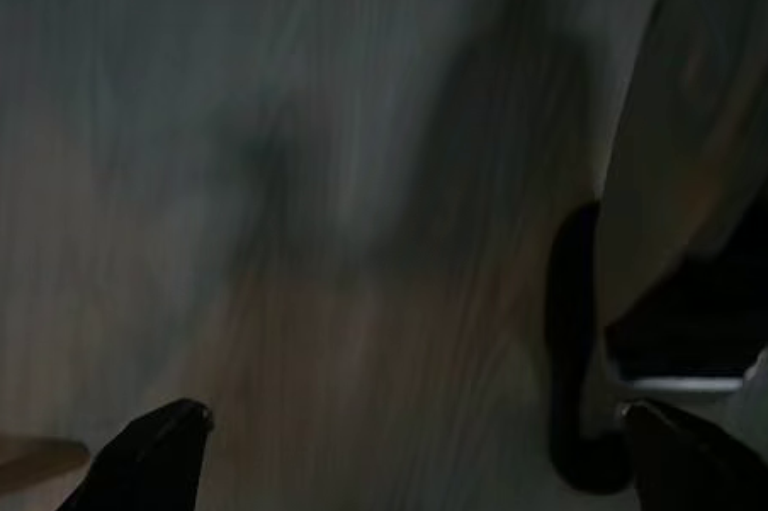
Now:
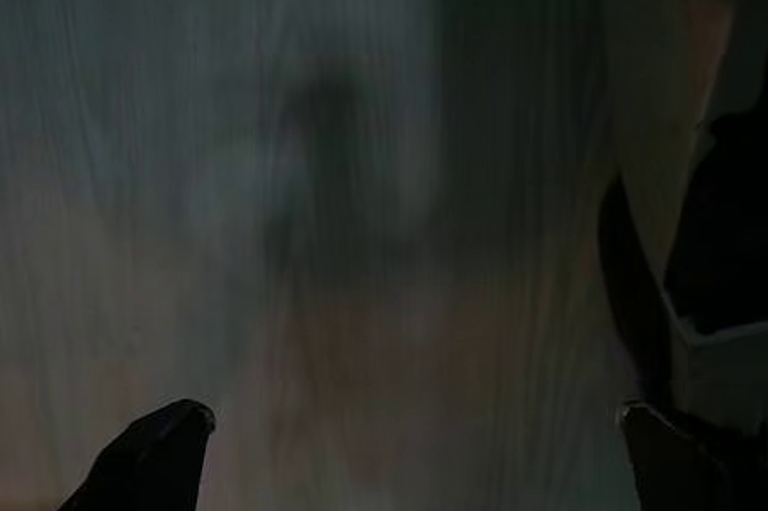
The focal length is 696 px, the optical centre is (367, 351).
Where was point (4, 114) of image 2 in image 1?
[21, 62]
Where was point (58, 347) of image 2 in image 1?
[23, 284]
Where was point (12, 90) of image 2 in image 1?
[34, 42]
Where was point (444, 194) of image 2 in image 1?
[406, 207]
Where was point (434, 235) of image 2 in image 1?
[391, 240]
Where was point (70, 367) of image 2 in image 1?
[31, 305]
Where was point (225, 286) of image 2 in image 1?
[197, 253]
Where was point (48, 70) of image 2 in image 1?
[73, 32]
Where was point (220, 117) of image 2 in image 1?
[223, 105]
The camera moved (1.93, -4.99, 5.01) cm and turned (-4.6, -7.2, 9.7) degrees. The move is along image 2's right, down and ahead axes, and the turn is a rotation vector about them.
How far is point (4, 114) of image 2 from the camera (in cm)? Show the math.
Match in image 1: (21, 62)
Lens distortion: small
Corrected for the turn = (21, 62) rotated by (4.6, 7.2, -9.7) degrees = (68, 68)
Parallax in x = 68 − 4 = 64 px
Pixels from centre = 68 − 367 = -299 px
Depth = (focal length × move right − pixels from centre × move ahead) ÷ parallax = (696 × 1.93 − (-299) × 5.01) ÷ 64 = (1343.28 − (-1497.99)) ÷ 64 = 2841.27 ÷ 64 = 44.4 cm
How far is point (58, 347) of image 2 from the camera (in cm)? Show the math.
Match in image 1: (23, 284)
Lens distortion: small
Corrected for the turn = (23, 284) rotated by (4.6, 7.2, -9.7) degrees = (113, 282)
Parallax in y = 282 − 347 = -65 px
Pixels from centre = 282 − 351 = -69 px
Depth = (focal length × move down − pixels from centre × move ahead) ÷ parallax = (696 × (-4.99) − (-69) × 5.01) ÷ (-65) = (-3473.04 − (-345.69)) ÷ (-65) = -3127.35 ÷ (-65) = 48.1 cm
